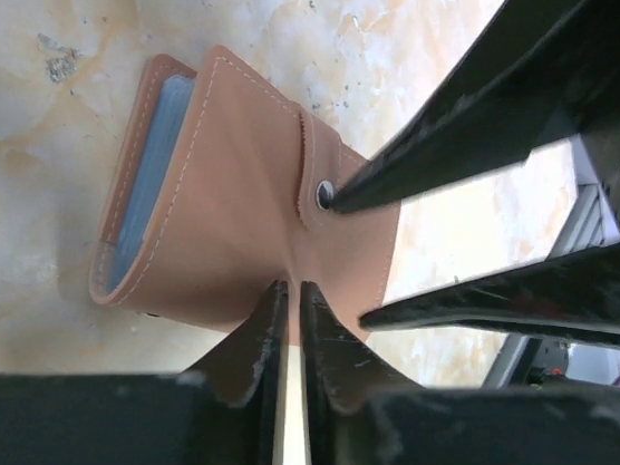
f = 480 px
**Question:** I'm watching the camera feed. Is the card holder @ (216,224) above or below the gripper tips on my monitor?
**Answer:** above

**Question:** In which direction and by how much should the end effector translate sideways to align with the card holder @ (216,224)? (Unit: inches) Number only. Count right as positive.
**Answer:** -0.8

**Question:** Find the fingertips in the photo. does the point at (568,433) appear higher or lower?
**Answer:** lower

